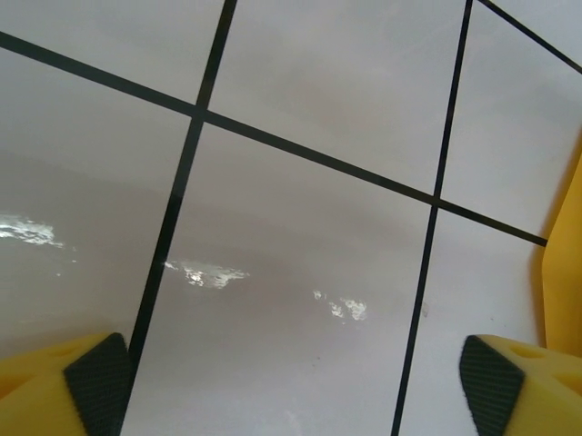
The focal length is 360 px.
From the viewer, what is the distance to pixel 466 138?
157 mm

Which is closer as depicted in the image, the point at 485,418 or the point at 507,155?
the point at 485,418

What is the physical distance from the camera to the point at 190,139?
0.109 m

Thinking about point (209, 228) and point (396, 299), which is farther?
point (396, 299)

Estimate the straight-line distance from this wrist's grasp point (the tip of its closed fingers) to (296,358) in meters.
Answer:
0.030

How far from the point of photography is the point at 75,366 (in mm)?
74

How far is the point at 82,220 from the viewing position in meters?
0.097

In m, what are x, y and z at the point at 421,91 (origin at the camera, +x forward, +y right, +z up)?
(0.147, 0.054, 0.053)

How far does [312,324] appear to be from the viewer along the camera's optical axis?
4.86 inches

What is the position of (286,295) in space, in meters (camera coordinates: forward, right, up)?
(0.120, -0.001, -0.025)

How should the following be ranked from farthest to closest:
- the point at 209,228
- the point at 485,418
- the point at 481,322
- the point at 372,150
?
1. the point at 481,322
2. the point at 372,150
3. the point at 209,228
4. the point at 485,418

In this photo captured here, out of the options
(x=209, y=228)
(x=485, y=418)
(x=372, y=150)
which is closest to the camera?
(x=485, y=418)

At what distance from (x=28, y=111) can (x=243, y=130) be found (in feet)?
0.190

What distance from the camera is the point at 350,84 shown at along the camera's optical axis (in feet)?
0.438

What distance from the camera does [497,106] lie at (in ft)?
0.546

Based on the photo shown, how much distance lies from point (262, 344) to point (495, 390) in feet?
0.216

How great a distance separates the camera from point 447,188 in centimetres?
15.1

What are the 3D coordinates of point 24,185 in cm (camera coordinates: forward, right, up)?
(9.2, -6.8, 0.9)

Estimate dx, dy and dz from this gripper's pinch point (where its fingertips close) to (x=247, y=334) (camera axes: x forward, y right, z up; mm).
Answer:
(20, -15, -2)

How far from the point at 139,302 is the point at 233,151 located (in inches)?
2.10

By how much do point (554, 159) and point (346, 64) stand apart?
0.128 meters

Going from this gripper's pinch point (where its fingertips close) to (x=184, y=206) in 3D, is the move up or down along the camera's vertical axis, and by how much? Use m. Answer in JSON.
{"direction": "up", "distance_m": 0.038}

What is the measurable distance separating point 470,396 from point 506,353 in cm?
2.0

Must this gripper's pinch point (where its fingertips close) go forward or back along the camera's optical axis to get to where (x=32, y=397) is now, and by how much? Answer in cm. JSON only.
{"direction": "back", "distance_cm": 3.1}

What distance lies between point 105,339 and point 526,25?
22.5 centimetres

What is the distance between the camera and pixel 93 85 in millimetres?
99
